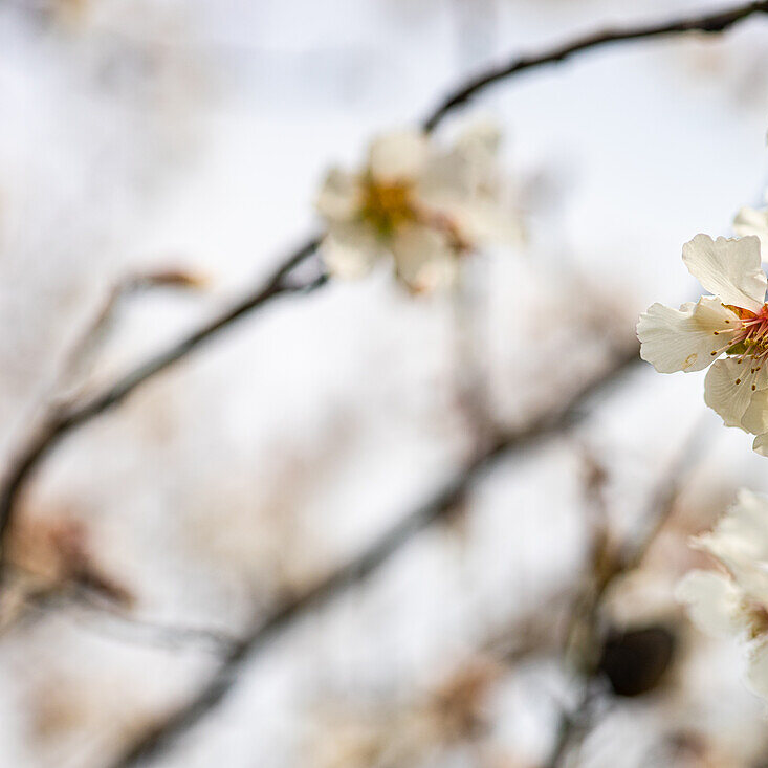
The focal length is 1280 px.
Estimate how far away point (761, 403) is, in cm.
21.6
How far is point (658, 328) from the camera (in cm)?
22.0
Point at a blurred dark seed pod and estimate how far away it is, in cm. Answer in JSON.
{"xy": [637, 658], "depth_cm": 38.9}
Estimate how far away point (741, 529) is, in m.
0.27
